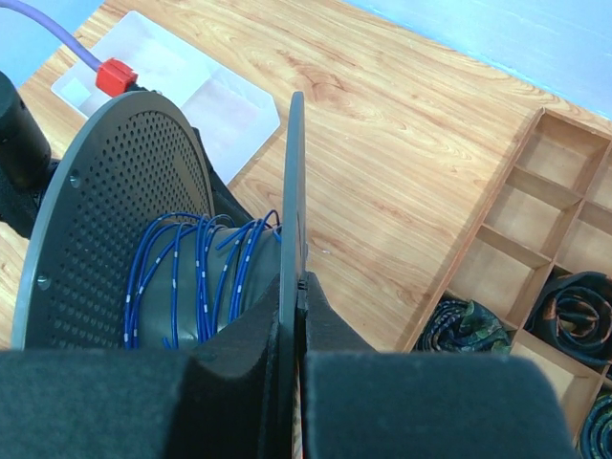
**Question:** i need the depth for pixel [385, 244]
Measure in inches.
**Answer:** Close to 20.1in.

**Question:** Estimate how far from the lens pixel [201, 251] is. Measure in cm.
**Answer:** Somewhere near 16.2cm.

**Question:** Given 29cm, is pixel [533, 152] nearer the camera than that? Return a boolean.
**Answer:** False

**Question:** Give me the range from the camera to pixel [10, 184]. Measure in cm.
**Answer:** Looks like 26.7cm.

